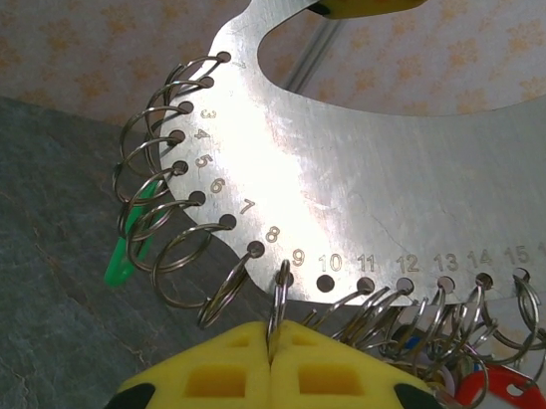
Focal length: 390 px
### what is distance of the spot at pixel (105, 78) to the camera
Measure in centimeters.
67.9 cm.

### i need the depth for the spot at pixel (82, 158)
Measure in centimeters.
54.1 cm.

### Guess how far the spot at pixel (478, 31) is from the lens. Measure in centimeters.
64.4 cm.

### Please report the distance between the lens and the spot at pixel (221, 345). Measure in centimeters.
7.8 cm.

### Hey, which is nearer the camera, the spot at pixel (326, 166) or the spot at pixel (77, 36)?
The spot at pixel (326, 166).

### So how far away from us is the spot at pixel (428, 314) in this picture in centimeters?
9.6 cm.

